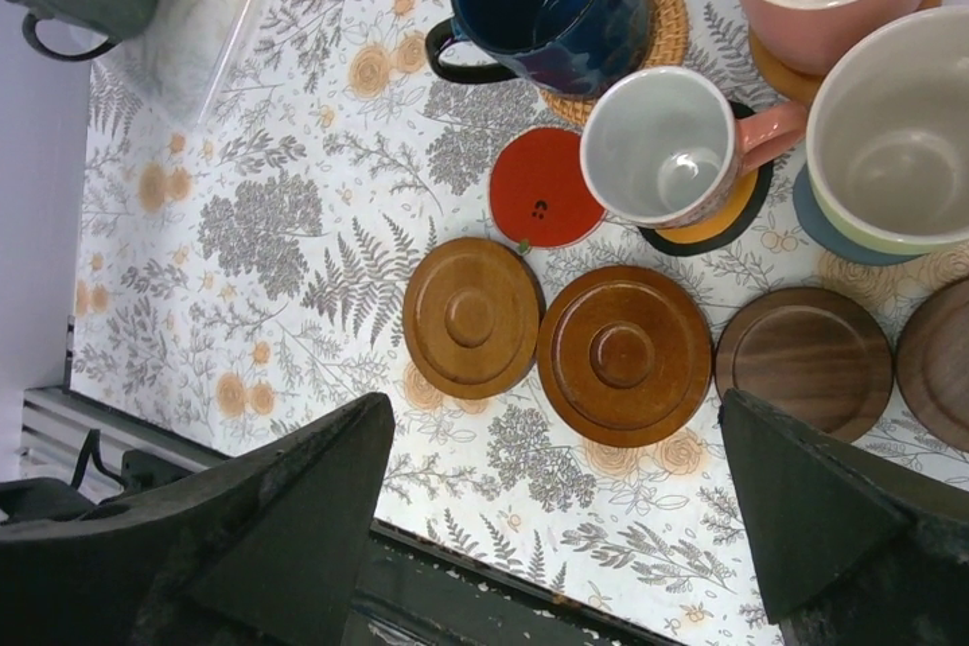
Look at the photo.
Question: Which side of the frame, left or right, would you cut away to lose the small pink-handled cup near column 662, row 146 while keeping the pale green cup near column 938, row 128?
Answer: Left

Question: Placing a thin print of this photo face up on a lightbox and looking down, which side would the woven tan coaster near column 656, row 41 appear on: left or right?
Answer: Right

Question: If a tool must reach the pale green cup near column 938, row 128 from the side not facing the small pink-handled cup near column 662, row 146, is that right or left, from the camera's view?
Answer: Right

